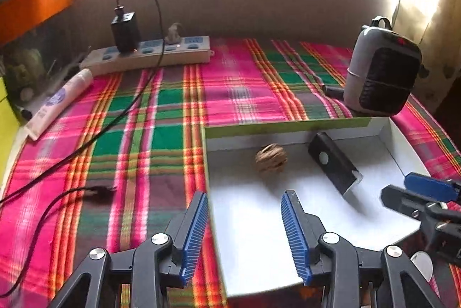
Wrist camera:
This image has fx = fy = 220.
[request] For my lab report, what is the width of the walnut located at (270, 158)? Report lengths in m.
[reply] 0.030m or so.
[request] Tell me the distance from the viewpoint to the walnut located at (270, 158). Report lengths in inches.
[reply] Somewhere near 7.7in.
